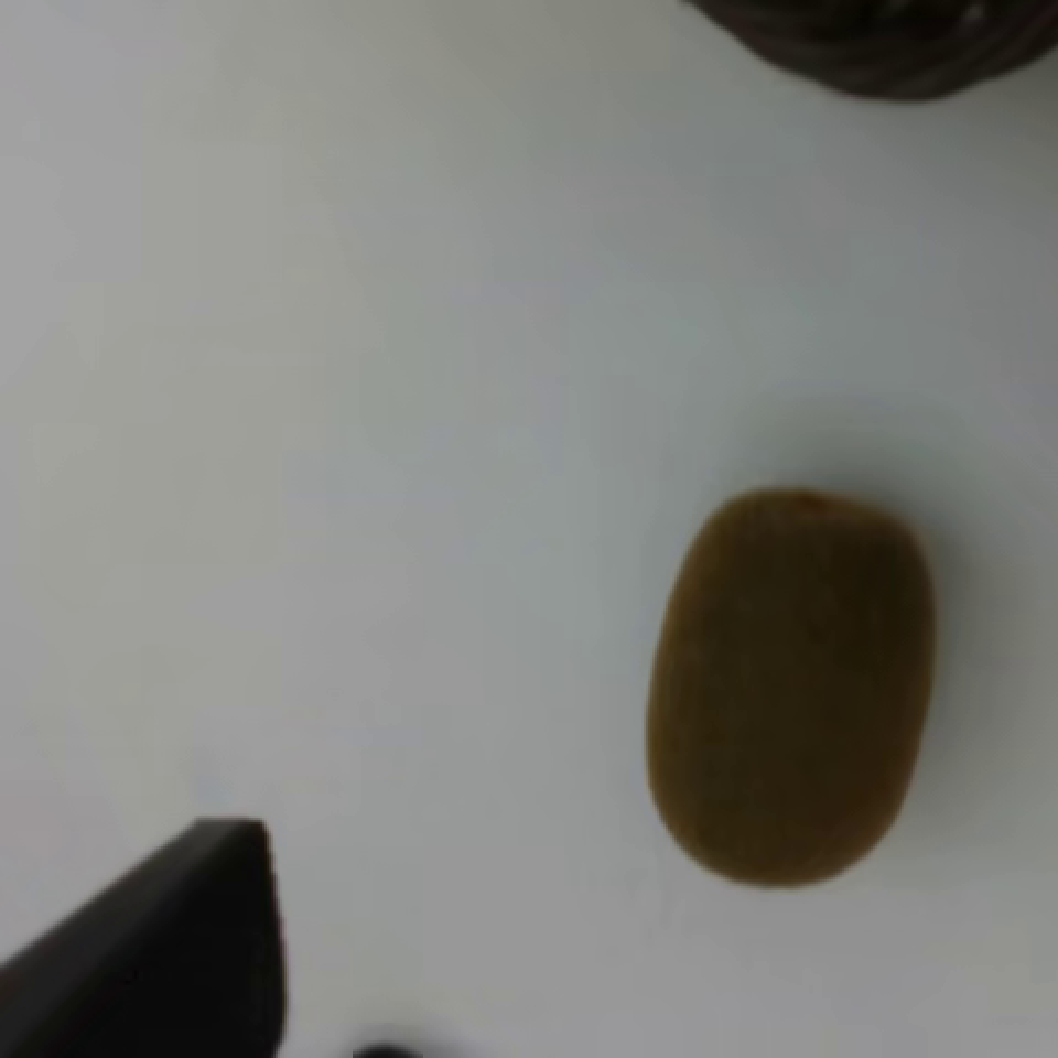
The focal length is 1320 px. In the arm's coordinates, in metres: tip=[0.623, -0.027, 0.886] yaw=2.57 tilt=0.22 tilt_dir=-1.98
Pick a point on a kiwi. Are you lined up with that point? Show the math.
Kiwi: at (790, 686)
Where the gripper would land: (749, 588)
Error right in the picture ≈ 0.007 m
Error up in the picture ≈ -0.017 m
Picture right, in the arm's axes = (cos(yaw), sin(yaw)) = (cos(2.57), sin(2.57)) = (-0.841, 0.541)
Picture up, in the arm's axes = (-sin(yaw), cos(yaw)) = (-0.541, -0.841)
Move = error right · picture right + error up · picture up = 0.007 · (-0.841, 0.541) + (-0.017) · (-0.541, -0.841) = (0.003, 0.018) m
Goal = tip + move = (0.623, -0.027) + (0.003, 0.018) = (0.626, -0.009) m
Distance to move = √(0.003² + 0.018²) = 0.018 m
Lined up (within 0.02 m)? 0.018 < 0.02, so yes
